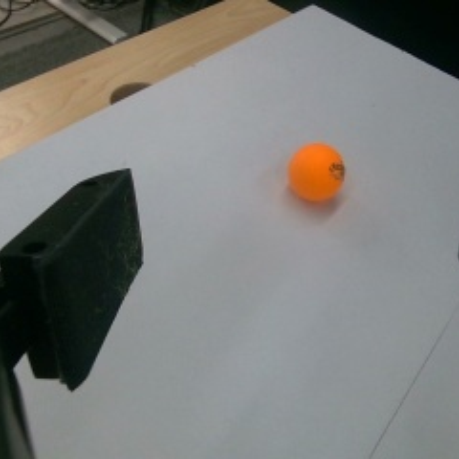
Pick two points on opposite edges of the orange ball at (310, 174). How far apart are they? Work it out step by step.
Physical size ≈ 3.9 cm
Endpoints: (287, 174), (345, 174)
Size in the image = 345 - 287 = 58 px
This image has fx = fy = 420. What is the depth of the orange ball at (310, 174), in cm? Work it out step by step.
Distance from the camera = focal length × physical size / size in the image = 420 × 3.9 / 58 = 28.2 cm
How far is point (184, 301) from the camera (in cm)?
24.1
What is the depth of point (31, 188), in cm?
27.7
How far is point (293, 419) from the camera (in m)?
0.210
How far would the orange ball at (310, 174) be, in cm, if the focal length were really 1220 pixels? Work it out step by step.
Distance from the camera = focal length × physical size / size in the image = 1220 × 3.9 / 58 = 82.0 cm
